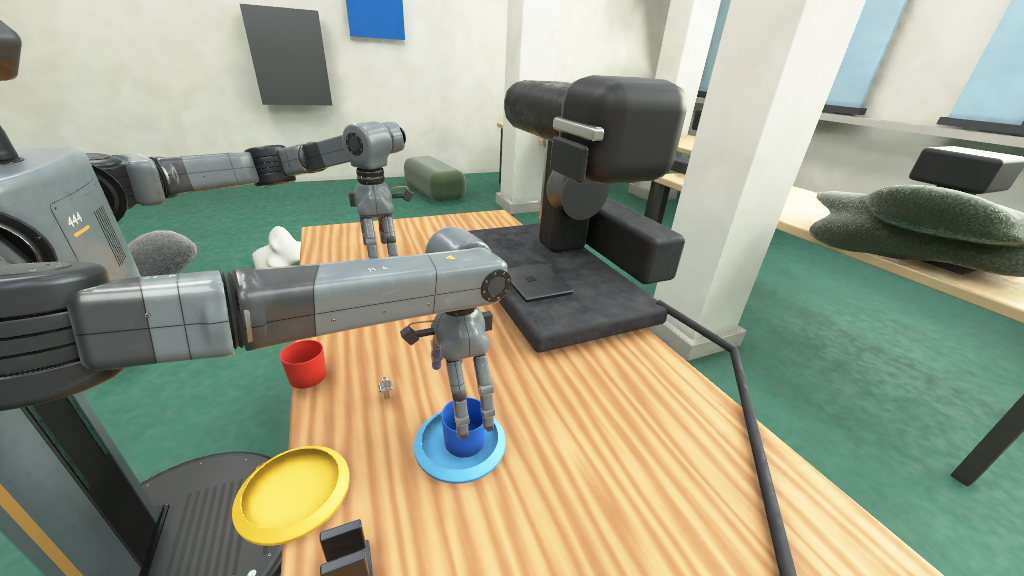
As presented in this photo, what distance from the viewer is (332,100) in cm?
477.4

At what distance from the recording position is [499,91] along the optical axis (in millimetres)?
5478

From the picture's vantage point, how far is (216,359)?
2121 millimetres

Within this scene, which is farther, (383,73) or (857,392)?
(383,73)

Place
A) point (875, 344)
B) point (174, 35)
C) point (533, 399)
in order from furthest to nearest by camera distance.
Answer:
1. point (174, 35)
2. point (875, 344)
3. point (533, 399)

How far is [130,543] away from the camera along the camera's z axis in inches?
39.16

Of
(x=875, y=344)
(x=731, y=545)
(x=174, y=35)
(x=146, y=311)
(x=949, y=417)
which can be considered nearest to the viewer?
(x=146, y=311)

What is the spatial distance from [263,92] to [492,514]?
511.8cm

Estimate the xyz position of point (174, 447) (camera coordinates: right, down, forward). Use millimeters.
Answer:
(-1381, 653, 1649)

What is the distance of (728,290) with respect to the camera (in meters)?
2.207

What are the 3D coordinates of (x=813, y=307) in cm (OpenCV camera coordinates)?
(219.7, 14.2, 293.6)

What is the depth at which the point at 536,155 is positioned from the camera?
4204 mm

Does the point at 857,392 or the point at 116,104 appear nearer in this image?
the point at 857,392

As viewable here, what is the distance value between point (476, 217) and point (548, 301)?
904 mm

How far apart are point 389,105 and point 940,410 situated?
18.325 feet

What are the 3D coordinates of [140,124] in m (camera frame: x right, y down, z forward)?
(-3.882, -1.708, 4.209)

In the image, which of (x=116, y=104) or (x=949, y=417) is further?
(x=116, y=104)

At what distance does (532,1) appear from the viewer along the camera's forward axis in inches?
138.07

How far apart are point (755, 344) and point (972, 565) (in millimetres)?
1256

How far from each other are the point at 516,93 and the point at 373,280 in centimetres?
93.5

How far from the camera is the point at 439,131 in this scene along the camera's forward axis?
17.767 ft

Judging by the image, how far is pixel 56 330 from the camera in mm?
308

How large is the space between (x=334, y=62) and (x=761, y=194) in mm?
4703
